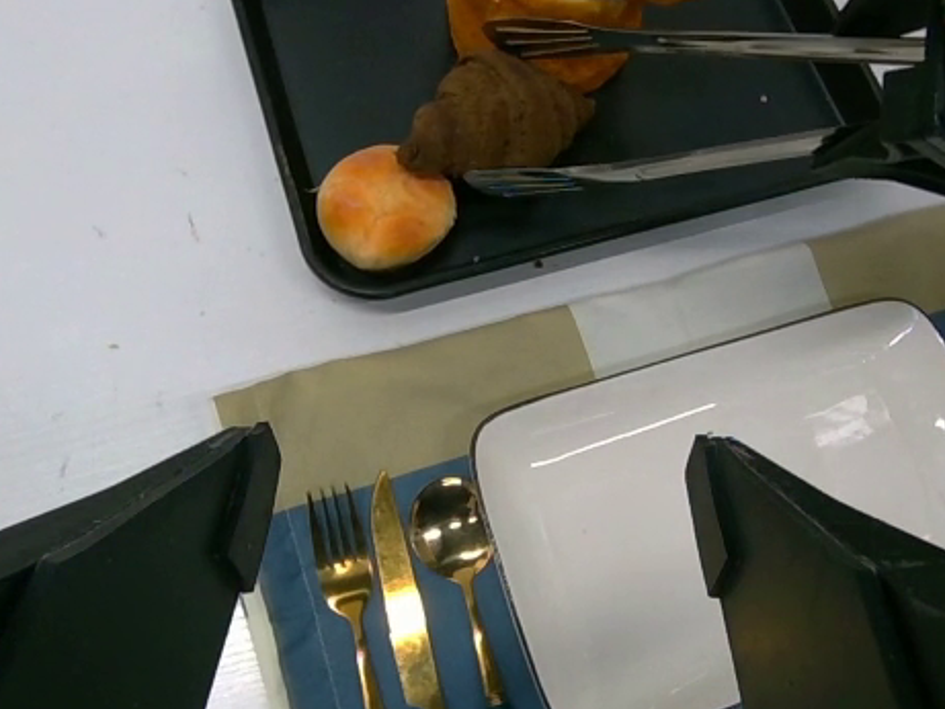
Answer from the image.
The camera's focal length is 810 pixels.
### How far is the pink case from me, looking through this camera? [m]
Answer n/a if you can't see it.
n/a

### Where in the image do you see the dark croissant, and how far from the camera (in m)? Answer n/a if you can't see it.
(497, 109), 0.391 meters

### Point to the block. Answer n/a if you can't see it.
n/a

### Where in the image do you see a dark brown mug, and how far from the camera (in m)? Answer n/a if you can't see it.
n/a

### Point to the mat. Answer n/a if you can't see it.
(347, 406)

### Find a black tray and give the pixel. Answer n/a if you can't see it.
(316, 48)

### Point to a round bun. Answer n/a if you can't see it.
(384, 205)

